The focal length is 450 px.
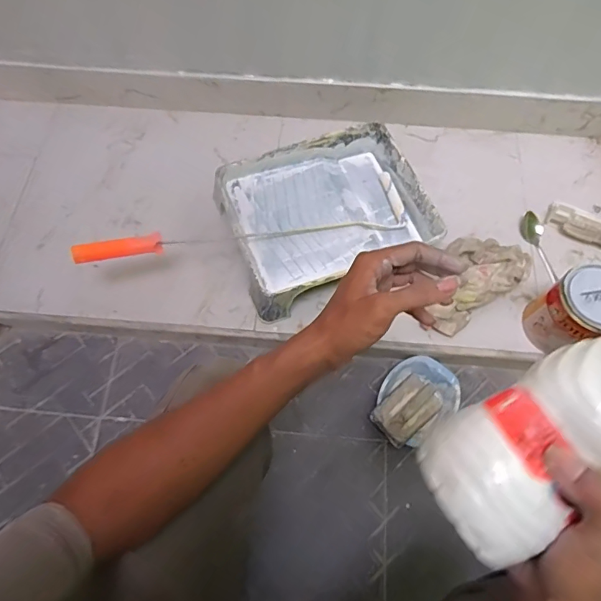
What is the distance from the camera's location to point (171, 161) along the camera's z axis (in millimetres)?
913

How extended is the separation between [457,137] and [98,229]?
74.1 cm

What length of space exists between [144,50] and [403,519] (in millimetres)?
949

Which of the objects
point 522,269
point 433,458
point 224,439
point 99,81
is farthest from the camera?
point 99,81

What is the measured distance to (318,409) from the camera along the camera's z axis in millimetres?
796

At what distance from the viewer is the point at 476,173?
896mm

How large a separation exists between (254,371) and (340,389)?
452 mm

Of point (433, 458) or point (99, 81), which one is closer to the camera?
point (433, 458)

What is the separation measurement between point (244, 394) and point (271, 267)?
1.369ft

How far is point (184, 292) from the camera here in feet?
2.635

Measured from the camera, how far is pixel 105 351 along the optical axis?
2.705 feet

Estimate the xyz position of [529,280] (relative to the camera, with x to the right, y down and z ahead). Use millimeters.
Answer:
(414, -36, 813)

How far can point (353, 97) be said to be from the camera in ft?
3.026

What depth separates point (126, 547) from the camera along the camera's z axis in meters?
0.388

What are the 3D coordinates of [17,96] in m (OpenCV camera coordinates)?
(-0.610, -0.439, 0.967)

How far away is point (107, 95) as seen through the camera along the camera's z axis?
947 mm

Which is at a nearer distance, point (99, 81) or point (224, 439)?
point (224, 439)

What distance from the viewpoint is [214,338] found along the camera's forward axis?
0.809 m

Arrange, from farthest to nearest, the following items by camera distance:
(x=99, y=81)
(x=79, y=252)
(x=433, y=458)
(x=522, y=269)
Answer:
(x=99, y=81), (x=522, y=269), (x=79, y=252), (x=433, y=458)

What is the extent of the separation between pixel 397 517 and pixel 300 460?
0.595ft

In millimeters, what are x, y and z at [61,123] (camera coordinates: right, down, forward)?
(-515, -382, 969)

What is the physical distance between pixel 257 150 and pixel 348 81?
226 mm
